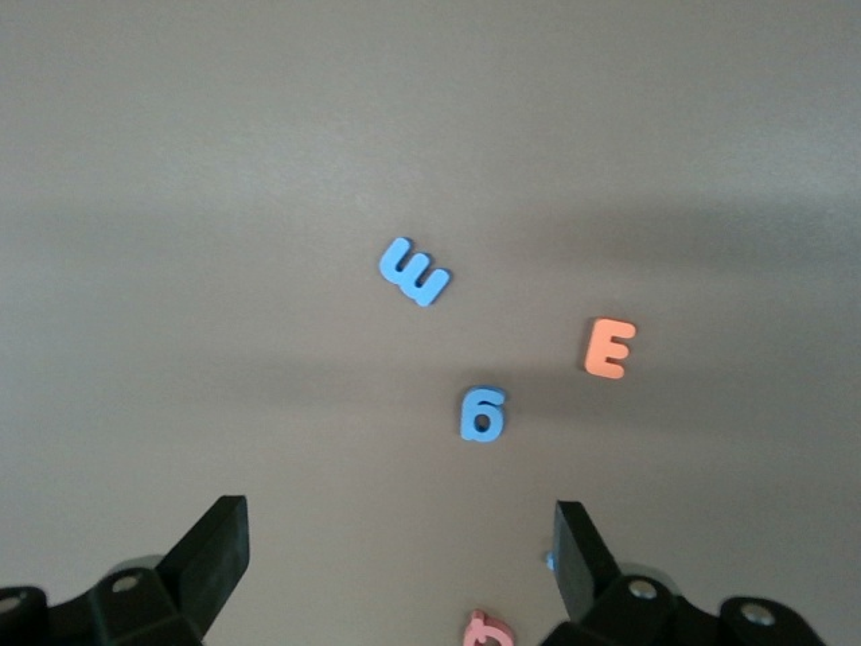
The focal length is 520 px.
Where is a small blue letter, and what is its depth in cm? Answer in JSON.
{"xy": [486, 400], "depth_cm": 29.9}
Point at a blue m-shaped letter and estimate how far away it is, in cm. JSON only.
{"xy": [396, 272], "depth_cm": 29.2}
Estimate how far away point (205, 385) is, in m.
0.33
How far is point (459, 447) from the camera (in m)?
0.32
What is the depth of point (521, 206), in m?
0.28
